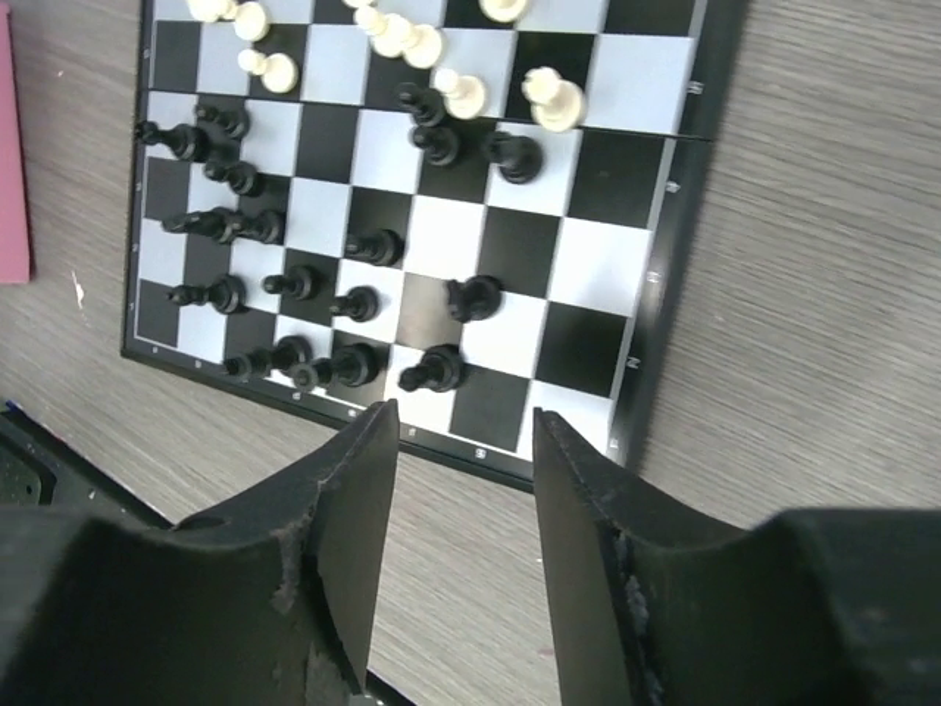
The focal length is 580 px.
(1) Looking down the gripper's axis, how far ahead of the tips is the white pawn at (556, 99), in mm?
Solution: 109 mm more.
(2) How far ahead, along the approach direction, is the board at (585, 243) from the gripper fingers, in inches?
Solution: Around 3.3 in forward.
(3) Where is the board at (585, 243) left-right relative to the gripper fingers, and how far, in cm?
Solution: 4.4 cm to the right to line up with the board at (585, 243).
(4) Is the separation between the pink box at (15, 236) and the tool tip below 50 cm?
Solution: Yes
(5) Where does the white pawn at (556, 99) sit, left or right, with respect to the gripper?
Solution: Going by the photo, right.
